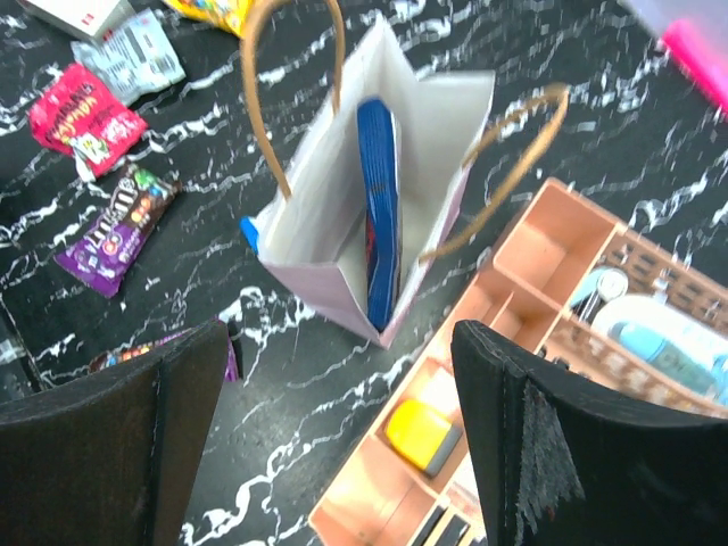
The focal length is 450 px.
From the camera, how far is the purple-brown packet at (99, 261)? 16.2 inches.
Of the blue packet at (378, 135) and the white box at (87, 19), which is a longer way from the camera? The white box.
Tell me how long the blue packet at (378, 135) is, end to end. 5.2 inches.
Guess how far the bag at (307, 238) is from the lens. 11.5 inches.
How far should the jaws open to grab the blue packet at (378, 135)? 0.8 inches.
